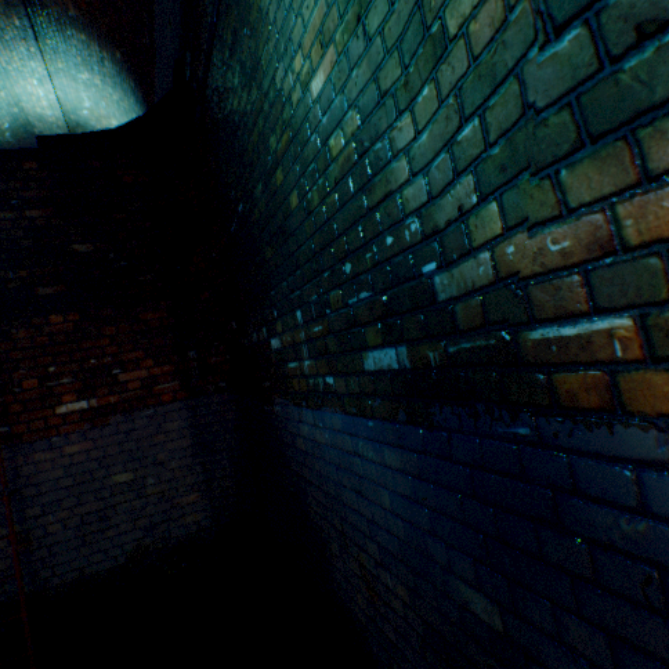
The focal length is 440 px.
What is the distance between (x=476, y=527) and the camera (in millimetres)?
1296

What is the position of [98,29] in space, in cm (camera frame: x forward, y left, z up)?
(814, 442, 572)

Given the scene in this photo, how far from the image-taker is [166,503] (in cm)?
432

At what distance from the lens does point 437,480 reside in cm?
144

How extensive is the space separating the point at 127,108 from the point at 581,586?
11.9 m

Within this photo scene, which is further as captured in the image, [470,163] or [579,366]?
[470,163]

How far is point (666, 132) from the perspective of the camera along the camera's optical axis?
632 mm

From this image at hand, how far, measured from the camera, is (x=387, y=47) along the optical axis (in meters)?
1.29

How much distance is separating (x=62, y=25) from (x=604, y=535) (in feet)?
37.5

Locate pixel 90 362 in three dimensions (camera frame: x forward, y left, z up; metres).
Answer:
(4.18, 2.33, -0.27)

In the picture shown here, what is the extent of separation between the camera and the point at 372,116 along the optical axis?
1423mm

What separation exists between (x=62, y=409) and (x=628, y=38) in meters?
4.66

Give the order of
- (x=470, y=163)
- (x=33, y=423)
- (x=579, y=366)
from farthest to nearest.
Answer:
(x=33, y=423) → (x=470, y=163) → (x=579, y=366)

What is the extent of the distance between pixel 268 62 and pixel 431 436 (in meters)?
1.97

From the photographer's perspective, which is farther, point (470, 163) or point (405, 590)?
point (405, 590)

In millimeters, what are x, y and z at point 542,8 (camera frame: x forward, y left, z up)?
(729, -342, 536)

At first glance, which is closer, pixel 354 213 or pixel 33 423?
pixel 354 213

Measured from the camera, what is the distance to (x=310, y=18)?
171cm

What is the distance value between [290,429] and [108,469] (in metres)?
2.28

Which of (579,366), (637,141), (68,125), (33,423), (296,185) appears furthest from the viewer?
(68,125)

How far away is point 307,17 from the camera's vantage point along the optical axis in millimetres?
1726

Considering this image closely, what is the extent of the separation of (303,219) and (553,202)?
1459 mm

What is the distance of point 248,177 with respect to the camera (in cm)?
292
